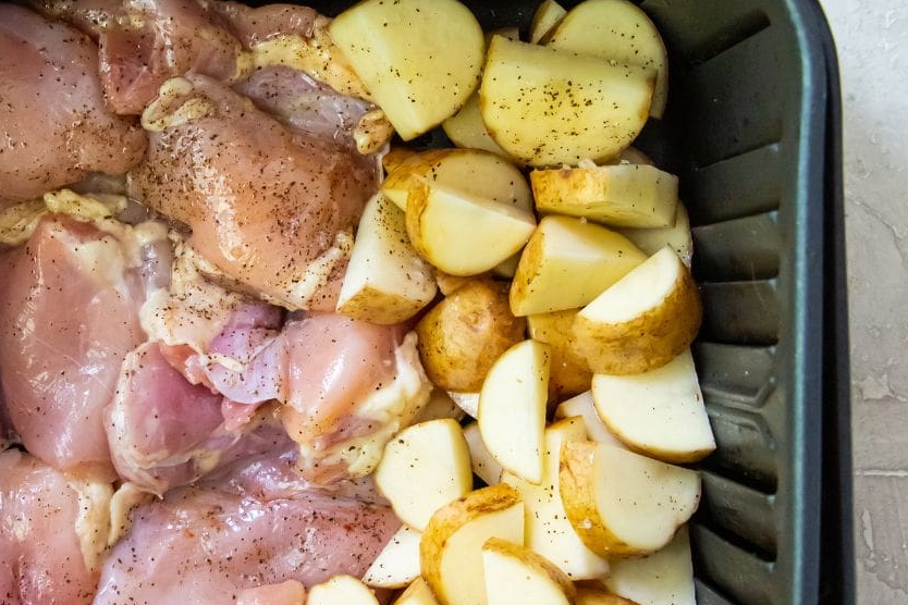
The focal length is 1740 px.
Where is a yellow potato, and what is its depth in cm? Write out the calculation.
Pixel: (560, 102)
Edges: (481, 87), (645, 119)
Span in the image = √((645 − 481)² + (119 − 87)²) = 167 px
Physical span ≈ 3.9 cm
Distance = focal length × physical span ÷ span in the image = 1740 × 3.9 ÷ 167 = 40.6 cm
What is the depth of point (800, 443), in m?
0.358
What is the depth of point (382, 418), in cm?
43.0
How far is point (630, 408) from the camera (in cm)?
40.8
